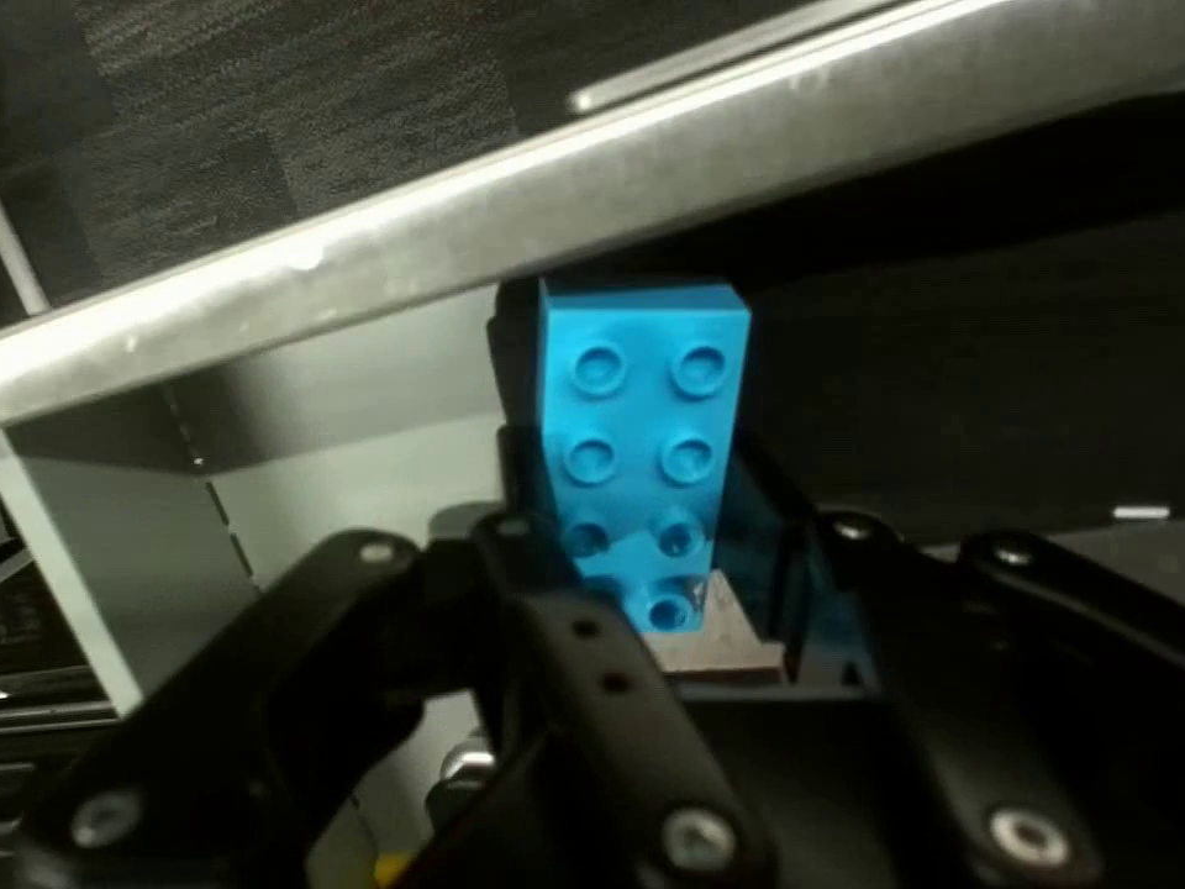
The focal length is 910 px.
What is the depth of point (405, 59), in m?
1.061
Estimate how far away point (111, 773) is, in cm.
8.2
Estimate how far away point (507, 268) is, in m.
0.144
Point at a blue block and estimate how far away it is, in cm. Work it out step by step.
Pixel: (644, 347)
Endpoints: (544, 453), (727, 459)
Span in the image = sqrt((727 - 544)**2 + (459 - 453)**2) = 183 px
Actual span ~ 3.1 cm
Depth = focal length * actual span / span in the image = 910 * 3.1 / 183 = 15.4 cm
